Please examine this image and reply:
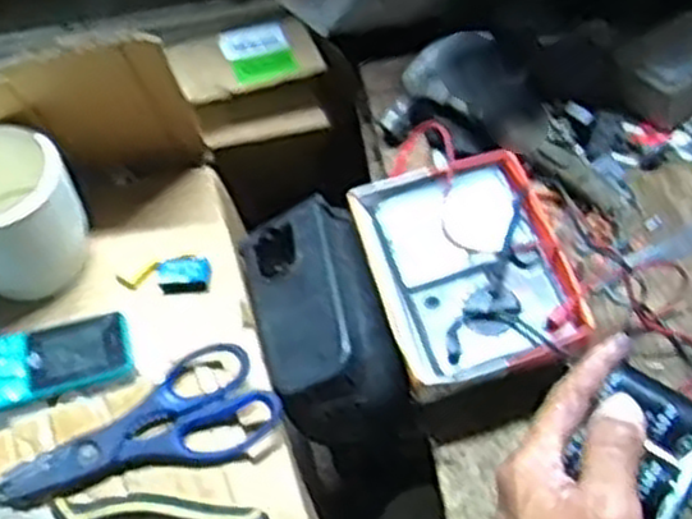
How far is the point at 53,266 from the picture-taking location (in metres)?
0.701

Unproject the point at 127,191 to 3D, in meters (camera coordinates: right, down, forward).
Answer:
(-0.173, -0.053, 0.780)

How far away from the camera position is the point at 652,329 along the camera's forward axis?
0.675m

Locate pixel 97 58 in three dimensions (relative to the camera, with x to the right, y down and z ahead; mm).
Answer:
(-163, -132, 653)

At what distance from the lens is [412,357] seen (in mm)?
638

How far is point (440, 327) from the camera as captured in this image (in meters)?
0.647

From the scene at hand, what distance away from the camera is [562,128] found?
80.3 centimetres

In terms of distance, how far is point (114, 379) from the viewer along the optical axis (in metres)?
0.643

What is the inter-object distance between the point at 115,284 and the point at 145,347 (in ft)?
0.176

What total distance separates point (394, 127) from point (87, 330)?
296 mm

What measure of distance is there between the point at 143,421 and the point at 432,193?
0.262 meters

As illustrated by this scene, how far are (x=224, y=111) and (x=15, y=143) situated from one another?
196 mm

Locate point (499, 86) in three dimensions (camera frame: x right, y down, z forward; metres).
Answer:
(0.125, -0.138, 0.774)

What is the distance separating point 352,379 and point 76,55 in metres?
0.281

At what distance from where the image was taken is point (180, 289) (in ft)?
2.300

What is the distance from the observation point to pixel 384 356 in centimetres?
65.6

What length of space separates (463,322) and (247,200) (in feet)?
1.037

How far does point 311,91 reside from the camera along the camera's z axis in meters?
0.846
